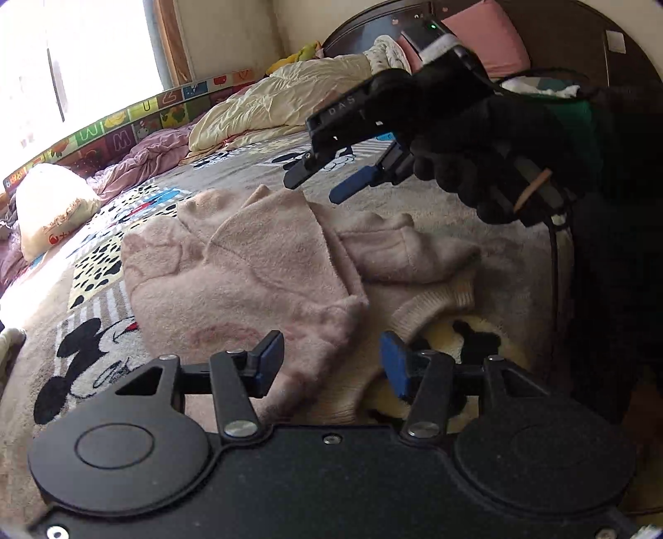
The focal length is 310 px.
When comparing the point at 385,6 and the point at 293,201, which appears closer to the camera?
the point at 293,201

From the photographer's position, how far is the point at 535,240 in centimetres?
25.1

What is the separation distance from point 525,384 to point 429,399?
0.104ft

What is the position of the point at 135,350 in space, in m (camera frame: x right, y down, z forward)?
(-0.173, 0.073, 0.224)

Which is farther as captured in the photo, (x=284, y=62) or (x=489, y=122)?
(x=284, y=62)

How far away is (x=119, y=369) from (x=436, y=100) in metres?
0.322

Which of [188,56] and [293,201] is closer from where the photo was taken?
[293,201]

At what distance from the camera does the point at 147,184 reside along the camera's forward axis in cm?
102.7

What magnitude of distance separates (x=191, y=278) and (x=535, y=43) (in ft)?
4.124

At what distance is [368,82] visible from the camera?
181mm

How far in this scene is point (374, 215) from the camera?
270 mm

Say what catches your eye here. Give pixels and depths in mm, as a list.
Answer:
- ribbed cuff [435,302]: 201 mm
- pink fleece garment [257,265]: 255 mm

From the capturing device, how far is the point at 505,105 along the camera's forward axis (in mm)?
156

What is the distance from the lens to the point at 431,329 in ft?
0.646

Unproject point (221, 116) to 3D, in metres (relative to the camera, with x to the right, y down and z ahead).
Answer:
(-0.457, -0.616, 1.100)

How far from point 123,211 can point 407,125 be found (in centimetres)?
84.8

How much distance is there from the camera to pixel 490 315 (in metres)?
0.196

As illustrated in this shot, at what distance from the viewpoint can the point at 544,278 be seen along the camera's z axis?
0.695 ft
